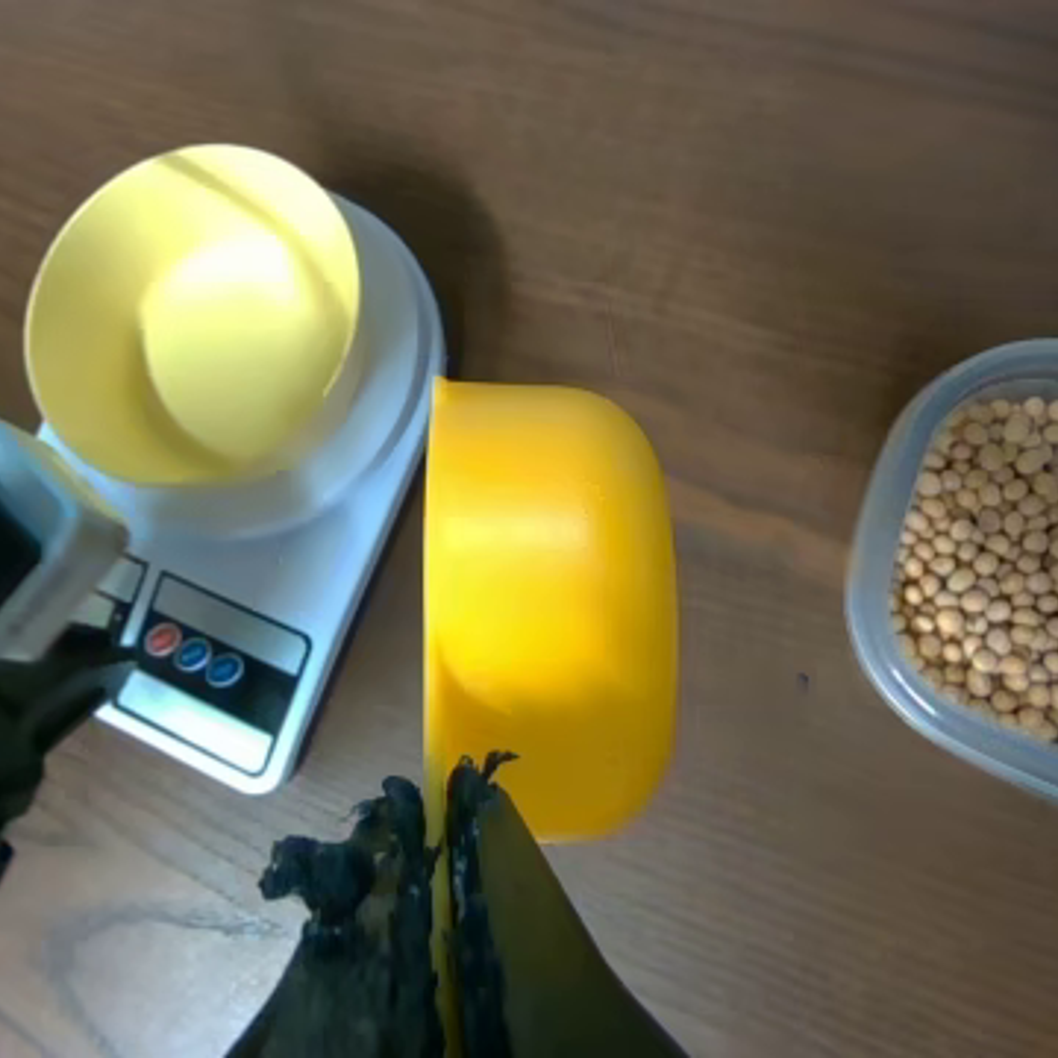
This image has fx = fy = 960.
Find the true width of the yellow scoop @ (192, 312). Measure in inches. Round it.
I'd say 4 inches.
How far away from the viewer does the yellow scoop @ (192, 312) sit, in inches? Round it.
I'd estimate 14 inches.
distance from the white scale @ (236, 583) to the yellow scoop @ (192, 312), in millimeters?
It's about 103 millimeters.
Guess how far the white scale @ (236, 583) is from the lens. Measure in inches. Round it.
It's 14 inches away.
